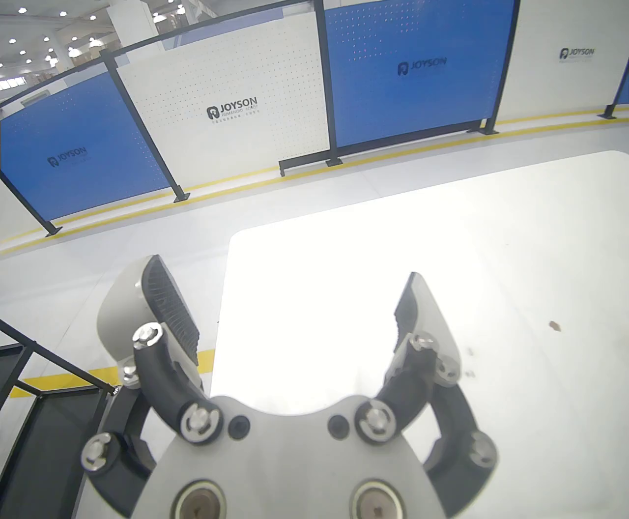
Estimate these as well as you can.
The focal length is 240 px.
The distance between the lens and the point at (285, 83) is 5.4ft.
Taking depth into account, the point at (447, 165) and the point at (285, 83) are 4.5ft apart.
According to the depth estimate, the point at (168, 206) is 6.7ft from the camera.
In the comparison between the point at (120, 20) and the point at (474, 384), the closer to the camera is the point at (474, 384).
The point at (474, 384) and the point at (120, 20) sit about 8.4ft from each other.
